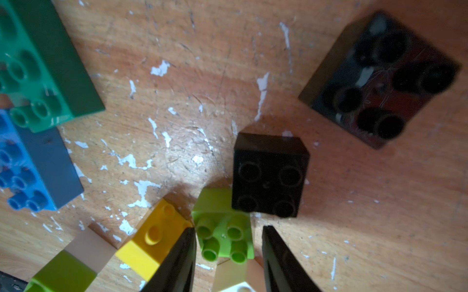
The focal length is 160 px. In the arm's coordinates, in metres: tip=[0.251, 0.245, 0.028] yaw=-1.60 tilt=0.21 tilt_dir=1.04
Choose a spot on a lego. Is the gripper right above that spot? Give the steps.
Lego: pixel (270, 158)
Going straight down, the gripper lands at: (230, 235)
Offset right in the picture ≈ 0.019 m
Offset up in the picture ≈ 0.050 m
Picture right, in the arm's axes = (cos(yaw), sin(yaw)) = (cos(-1.60), sin(-1.60)) = (-0.029, -1.000)
Picture up, in the arm's axes = (-sin(yaw), cos(yaw)) = (1.000, -0.029)
Move = offset right * picture right + offset up * picture up = 0.019 * (-0.029, -1.000) + 0.050 * (1.000, -0.029) = (0.049, -0.020) m
Target = tip + move = (0.251, 0.245) + (0.049, -0.020) = (0.300, 0.225) m
Distance to move = sqrt(0.049^2 + (-0.020)^2) = 0.053 m
Lined up (within 0.02 m)? 0.053 >= 0.02, so no
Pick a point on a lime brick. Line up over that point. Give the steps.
Lime brick: pixel (223, 226)
Going straight down, the gripper lands at: (230, 235)
Offset right in the picture ≈ -0.003 m
Offset up in the picture ≈ 0.010 m
Picture right, in the arm's axes = (cos(yaw), sin(yaw)) = (cos(-1.60), sin(-1.60)) = (-0.029, -1.000)
Picture up, in the arm's axes = (-sin(yaw), cos(yaw)) = (1.000, -0.029)
Move = offset right * picture right + offset up * picture up = -0.003 * (-0.029, -1.000) + 0.010 * (1.000, -0.029) = (0.010, 0.003) m
Target = tip + move = (0.251, 0.245) + (0.010, 0.003) = (0.261, 0.248) m
Distance to move = sqrt(0.010^2 + 0.003^2) = 0.010 m
Lined up already (within 0.02 m)? 0.010 < 0.02, so yes
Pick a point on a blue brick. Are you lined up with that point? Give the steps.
Blue brick: pixel (38, 173)
Going straight down, the gripper lands at: (230, 235)
Offset right in the picture ≈ -0.120 m
Offset up in the picture ≈ 0.027 m
Picture right, in the arm's axes = (cos(yaw), sin(yaw)) = (cos(-1.60), sin(-1.60)) = (-0.029, -1.000)
Picture up, in the arm's axes = (-sin(yaw), cos(yaw)) = (1.000, -0.029)
Move = offset right * picture right + offset up * picture up = -0.120 * (-0.029, -1.000) + 0.027 * (1.000, -0.029) = (0.030, 0.119) m
Target = tip + move = (0.251, 0.245) + (0.030, 0.119) = (0.281, 0.364) m
Distance to move = sqrt(0.030^2 + 0.119^2) = 0.123 m
Lined up (within 0.02 m)? 0.123 >= 0.02, so no
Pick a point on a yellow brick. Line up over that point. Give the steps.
Yellow brick: pixel (143, 252)
Going straight down, the gripper lands at: (230, 235)
Offset right in the picture ≈ -0.044 m
Offset up in the picture ≈ -0.003 m
Picture right, in the arm's axes = (cos(yaw), sin(yaw)) = (cos(-1.60), sin(-1.60)) = (-0.029, -1.000)
Picture up, in the arm's axes = (-sin(yaw), cos(yaw)) = (1.000, -0.029)
Move = offset right * picture right + offset up * picture up = -0.044 * (-0.029, -1.000) + (-0.003) * (1.000, -0.029) = (-0.002, 0.044) m
Target = tip + move = (0.251, 0.245) + (-0.002, 0.044) = (0.249, 0.289) m
Distance to move = sqrt((-0.002)^2 + 0.044^2) = 0.044 m
Lined up already (within 0.02 m)? 0.044 >= 0.02, so no
